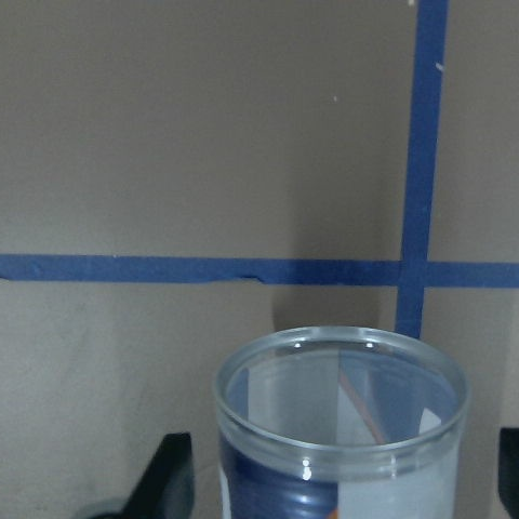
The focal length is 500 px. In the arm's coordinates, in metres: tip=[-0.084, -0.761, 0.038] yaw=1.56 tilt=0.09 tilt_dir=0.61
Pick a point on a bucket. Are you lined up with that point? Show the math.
Bucket: pixel (340, 416)
Spot straight below the gripper: (331, 394)
Gap right in the picture ~ 0.004 m
Gap up in the picture ~ -0.010 m
Picture right, in the arm's axes = (cos(yaw), sin(yaw)) = (cos(1.56), sin(1.56)) = (0.011, 1.000)
Picture up, in the arm's axes = (-sin(yaw), cos(yaw)) = (-1.000, 0.011)
Move = gap right * picture right + gap up * picture up = 0.004 * (0.011, 1.000) + (-0.010) * (-1.000, 0.011) = (0.010, 0.004) m
Goal = tip + move = (-0.084, -0.761) + (0.010, 0.004) = (-0.074, -0.757) m
Length of the move = sqrt(0.010**2 + 0.004**2) = 0.011 m
Lined up (within 0.02 m)? 0.011 < 0.02, so yes
